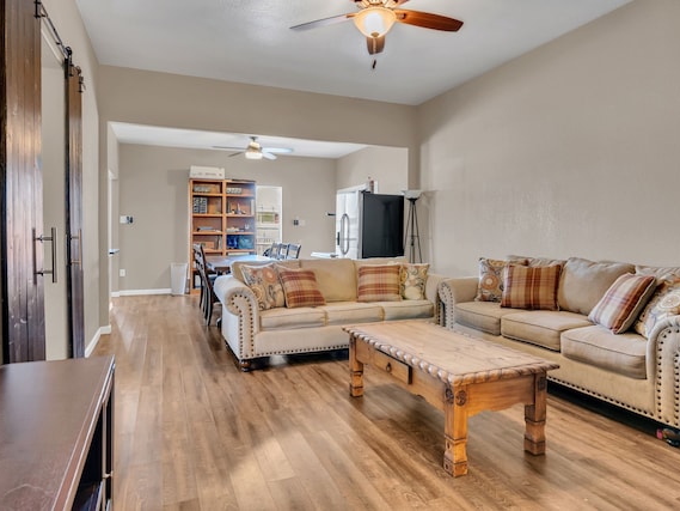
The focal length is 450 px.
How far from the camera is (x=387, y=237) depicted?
21.1 feet

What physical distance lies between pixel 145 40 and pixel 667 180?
15.3 ft

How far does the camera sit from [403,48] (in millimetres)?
4394

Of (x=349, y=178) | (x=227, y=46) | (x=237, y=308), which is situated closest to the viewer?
(x=237, y=308)

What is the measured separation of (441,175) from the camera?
5864mm

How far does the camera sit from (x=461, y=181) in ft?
18.0

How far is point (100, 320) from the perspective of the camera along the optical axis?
16.3 feet

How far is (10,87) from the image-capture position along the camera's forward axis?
6.29 ft

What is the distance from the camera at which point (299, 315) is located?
3860 mm

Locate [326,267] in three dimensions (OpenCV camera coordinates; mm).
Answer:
(-133, 122, 4562)

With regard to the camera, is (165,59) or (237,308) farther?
(165,59)

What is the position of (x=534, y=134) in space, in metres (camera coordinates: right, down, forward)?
(1.96, -1.21, 4.45)

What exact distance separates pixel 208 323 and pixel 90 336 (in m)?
1.38

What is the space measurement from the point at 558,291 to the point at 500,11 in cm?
237

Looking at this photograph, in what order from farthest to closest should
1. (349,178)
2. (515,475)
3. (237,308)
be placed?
(349,178) → (237,308) → (515,475)

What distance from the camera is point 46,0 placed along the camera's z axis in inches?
108

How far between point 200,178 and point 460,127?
192 inches

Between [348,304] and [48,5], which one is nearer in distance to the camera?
[48,5]

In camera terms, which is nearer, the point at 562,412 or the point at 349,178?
the point at 562,412

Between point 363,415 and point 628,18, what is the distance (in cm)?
372

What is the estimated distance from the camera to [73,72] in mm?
3267

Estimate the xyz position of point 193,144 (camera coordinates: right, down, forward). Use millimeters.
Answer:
(-2639, -1998, 8071)

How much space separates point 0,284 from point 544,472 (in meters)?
2.57
